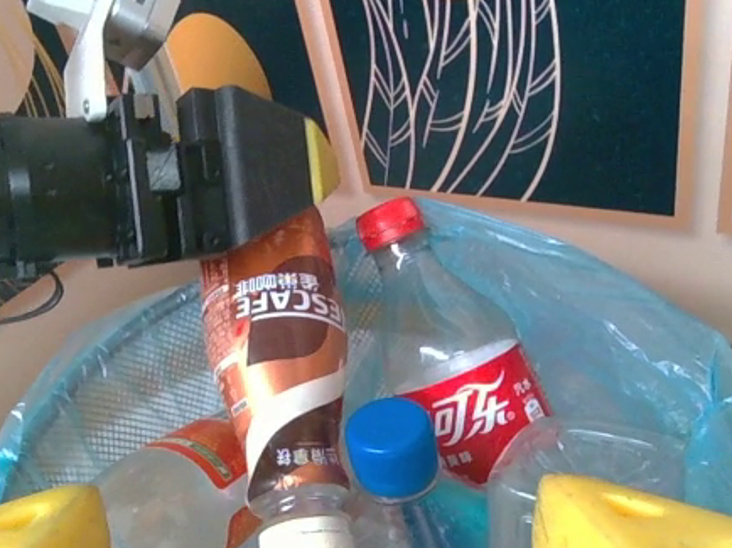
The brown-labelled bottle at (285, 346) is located 6 in from the end effector's fingertips.
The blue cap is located 5 in from the end effector's fingertips.
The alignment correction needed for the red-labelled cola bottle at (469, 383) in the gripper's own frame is 3 in to the right and 4 in down.
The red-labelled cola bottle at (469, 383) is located 8 in from the end effector's fingertips.
